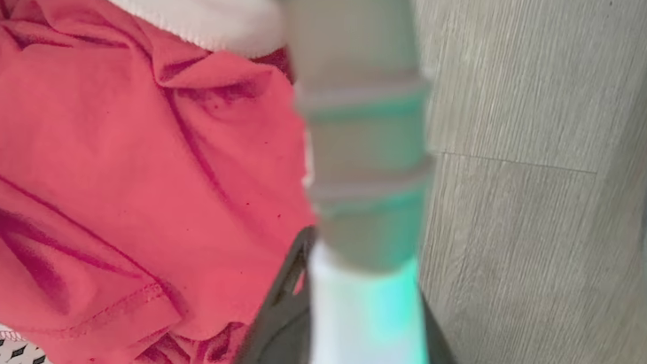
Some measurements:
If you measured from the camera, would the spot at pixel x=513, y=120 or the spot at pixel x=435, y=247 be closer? The spot at pixel x=513, y=120
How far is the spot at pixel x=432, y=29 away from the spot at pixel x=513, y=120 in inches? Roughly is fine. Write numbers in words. Four inches
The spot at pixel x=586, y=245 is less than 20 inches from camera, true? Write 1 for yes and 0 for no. 1
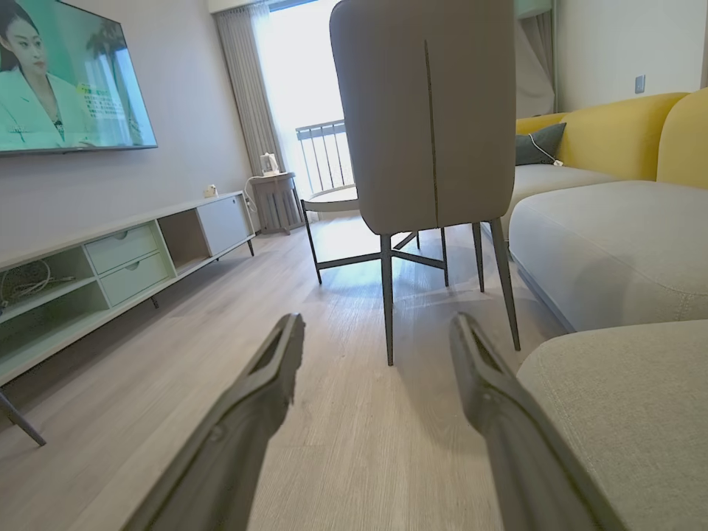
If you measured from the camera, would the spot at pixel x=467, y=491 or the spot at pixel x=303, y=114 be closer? The spot at pixel x=467, y=491
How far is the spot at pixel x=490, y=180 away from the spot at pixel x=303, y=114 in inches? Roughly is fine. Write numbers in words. One hundred thirty-one inches
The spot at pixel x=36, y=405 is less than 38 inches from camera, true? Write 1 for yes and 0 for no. 0
